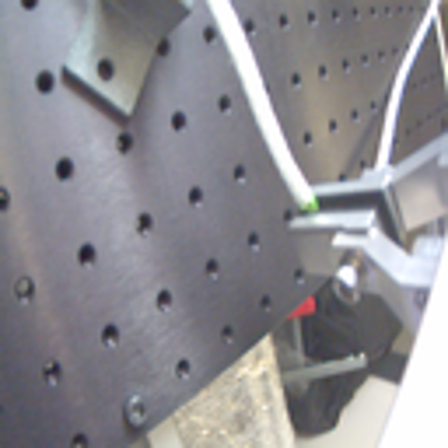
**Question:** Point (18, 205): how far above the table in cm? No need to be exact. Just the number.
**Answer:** 0

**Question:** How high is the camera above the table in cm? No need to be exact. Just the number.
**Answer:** 13

